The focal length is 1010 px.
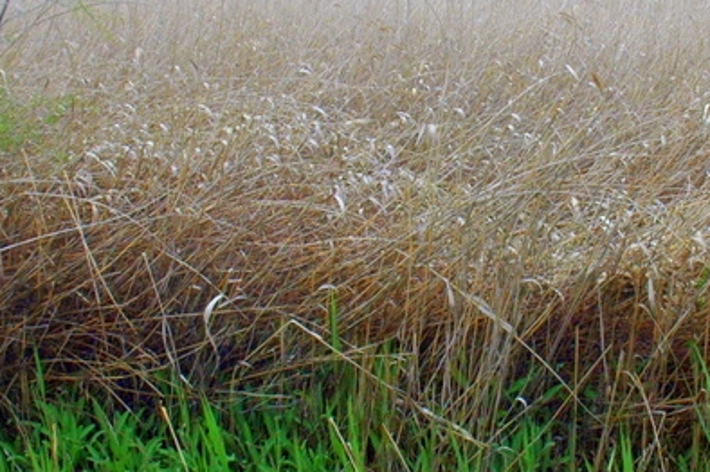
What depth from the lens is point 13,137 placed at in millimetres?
3441

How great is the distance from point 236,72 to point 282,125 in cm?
141

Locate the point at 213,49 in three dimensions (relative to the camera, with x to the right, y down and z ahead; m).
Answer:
(-0.86, -1.15, 6.29)

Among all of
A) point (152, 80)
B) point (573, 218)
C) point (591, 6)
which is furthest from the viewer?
point (591, 6)

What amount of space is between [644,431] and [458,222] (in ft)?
2.77

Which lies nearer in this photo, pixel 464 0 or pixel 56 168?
pixel 56 168

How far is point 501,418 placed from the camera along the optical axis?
274 cm

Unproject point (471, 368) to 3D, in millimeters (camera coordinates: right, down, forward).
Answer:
(322, 365, 2783)

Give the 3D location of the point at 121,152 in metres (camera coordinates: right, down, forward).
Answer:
(-0.86, -0.31, 3.83)

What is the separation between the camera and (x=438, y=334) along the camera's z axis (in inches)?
114

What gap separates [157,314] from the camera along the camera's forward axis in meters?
3.11

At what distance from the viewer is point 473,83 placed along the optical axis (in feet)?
18.5

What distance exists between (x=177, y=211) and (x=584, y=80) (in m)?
3.13

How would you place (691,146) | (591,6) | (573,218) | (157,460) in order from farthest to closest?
(591,6) > (691,146) > (573,218) > (157,460)

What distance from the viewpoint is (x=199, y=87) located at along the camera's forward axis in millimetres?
5268

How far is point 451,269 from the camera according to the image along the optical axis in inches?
116

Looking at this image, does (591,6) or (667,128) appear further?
(591,6)

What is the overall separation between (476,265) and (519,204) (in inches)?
11.6

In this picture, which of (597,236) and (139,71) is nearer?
(597,236)

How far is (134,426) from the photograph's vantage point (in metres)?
2.79

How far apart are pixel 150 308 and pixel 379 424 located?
837mm

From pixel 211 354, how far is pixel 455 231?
2.64 feet

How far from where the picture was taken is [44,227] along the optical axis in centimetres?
323
